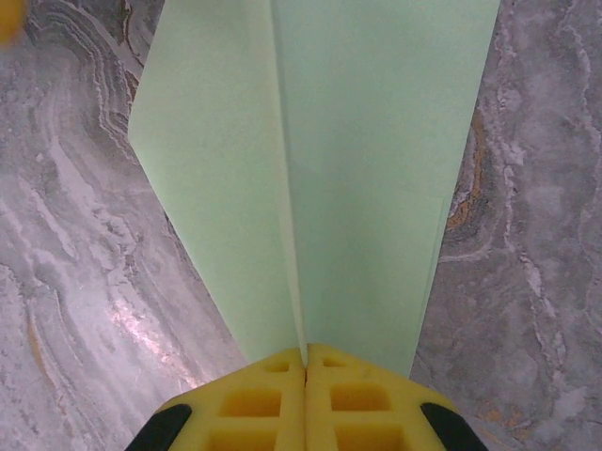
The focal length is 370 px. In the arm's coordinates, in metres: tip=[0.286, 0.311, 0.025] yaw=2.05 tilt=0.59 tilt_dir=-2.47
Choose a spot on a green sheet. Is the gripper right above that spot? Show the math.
Green sheet: pixel (299, 150)
Going straight down, the gripper lands at: (309, 358)
Offset right in the picture ≈ -0.001 m
Offset up in the picture ≈ 0.057 m
Picture right, in the arm's axes = (cos(yaw), sin(yaw)) = (cos(2.05), sin(2.05)) = (-0.461, 0.887)
Picture up, in the arm's axes = (-sin(yaw), cos(yaw)) = (-0.887, -0.461)
Move = offset right × picture right + offset up × picture up = -0.001 × (-0.461, 0.887) + 0.057 × (-0.887, -0.461) = (-0.050, -0.027) m
Target = tip + move = (0.286, 0.311) + (-0.050, -0.027) = (0.236, 0.284) m
Length of the move = √((-0.050)² + (-0.027)²) = 0.057 m
Lined up (within 0.02 m)? 0.057 ≥ 0.02, so no
